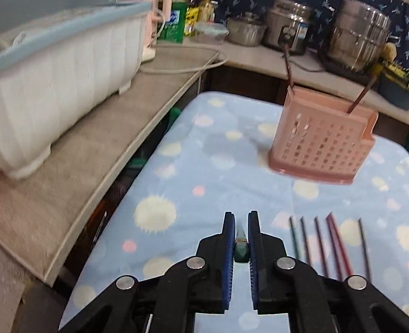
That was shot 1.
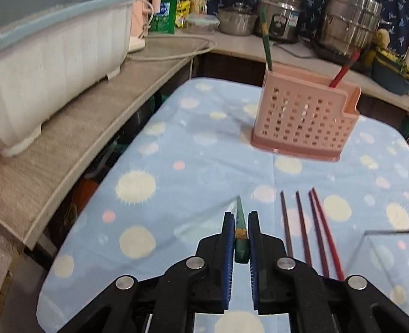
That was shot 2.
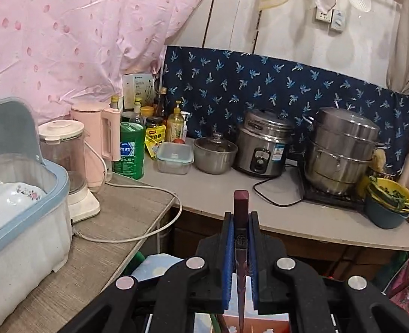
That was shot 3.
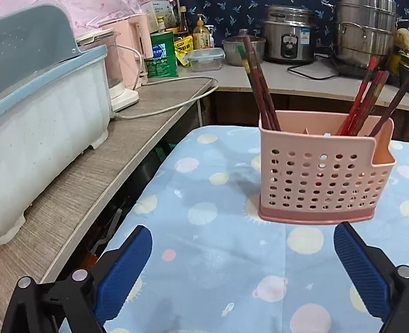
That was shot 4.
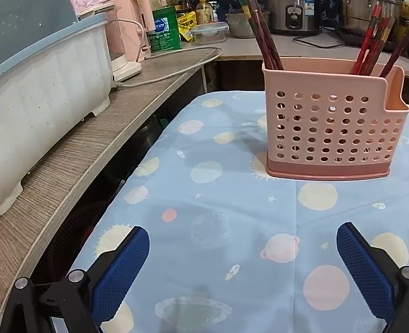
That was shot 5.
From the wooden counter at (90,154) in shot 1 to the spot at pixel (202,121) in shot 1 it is 0.27 m.
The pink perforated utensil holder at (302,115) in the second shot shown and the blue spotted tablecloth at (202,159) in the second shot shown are 0.18 m apart.
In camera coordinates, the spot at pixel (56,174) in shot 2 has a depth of 0.26 m.
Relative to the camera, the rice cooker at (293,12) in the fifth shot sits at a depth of 0.72 m.
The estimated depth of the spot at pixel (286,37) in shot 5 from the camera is 0.78 m.
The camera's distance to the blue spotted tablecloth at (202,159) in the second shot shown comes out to 0.39 m.
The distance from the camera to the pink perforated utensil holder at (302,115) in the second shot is 0.35 m.
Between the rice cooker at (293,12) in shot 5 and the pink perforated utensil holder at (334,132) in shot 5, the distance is 0.78 m.
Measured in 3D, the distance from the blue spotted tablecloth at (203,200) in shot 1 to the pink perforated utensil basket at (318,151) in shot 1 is 0.22 m.
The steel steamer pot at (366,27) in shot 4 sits 0.57 m from the camera.
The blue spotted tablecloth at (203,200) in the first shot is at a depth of 0.35 m.
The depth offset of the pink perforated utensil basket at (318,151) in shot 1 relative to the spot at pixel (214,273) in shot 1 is 0.29 m.
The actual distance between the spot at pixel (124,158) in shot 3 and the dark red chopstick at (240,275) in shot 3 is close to 0.71 m.
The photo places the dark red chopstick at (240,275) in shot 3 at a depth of 0.12 m.
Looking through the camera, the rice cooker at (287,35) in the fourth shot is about 0.78 m away.
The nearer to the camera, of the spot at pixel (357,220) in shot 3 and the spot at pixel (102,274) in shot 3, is the spot at pixel (102,274) in shot 3.
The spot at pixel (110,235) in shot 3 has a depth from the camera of 0.51 m.
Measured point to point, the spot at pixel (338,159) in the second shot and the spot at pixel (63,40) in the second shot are 0.53 m apart.
